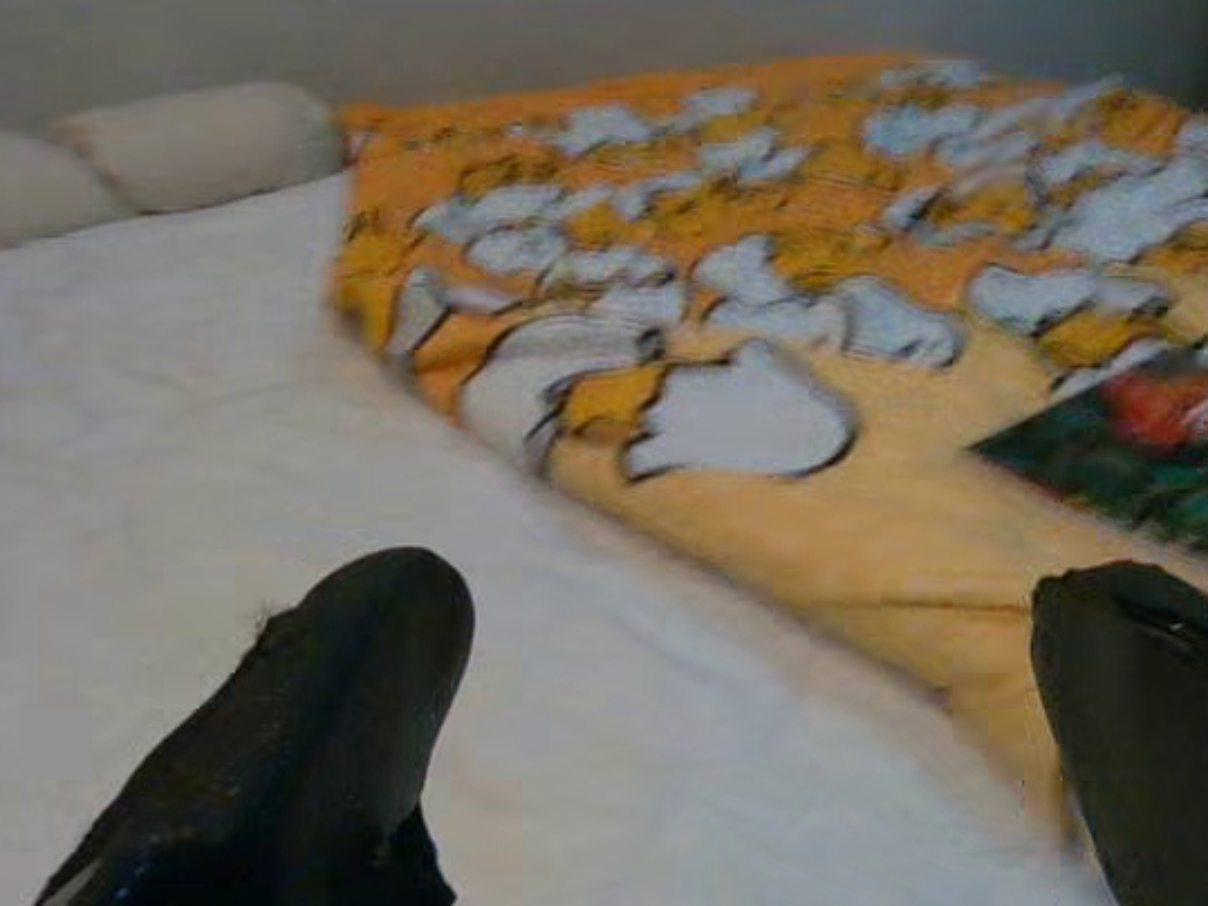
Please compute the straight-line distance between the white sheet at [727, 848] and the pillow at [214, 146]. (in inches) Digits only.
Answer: 38.3
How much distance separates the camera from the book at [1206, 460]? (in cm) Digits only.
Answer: 42.8
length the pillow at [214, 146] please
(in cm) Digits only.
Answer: 24.7
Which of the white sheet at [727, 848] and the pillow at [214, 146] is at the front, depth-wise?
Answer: white sheet
